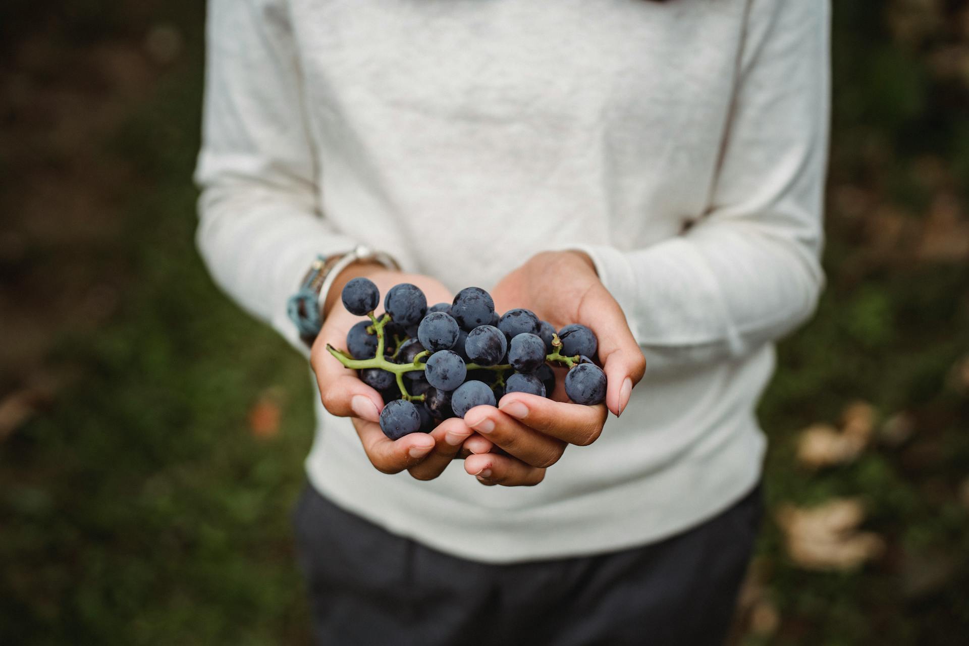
The green grape stem at pixel (420, 364) and the silver bracelet at pixel (322, 286): which one is nearer to the camera? the green grape stem
For the log: distance between the silver bracelet at pixel (322, 286) and the green grape stem at pixel (420, 364), in centimeters? 11.3 cm
The green grape stem at pixel (420, 364) — real length, in centimeters? 13.0 cm
Please tell me how long the bunch of grapes at pixel (459, 354) is. [centimeters] 14.3 cm
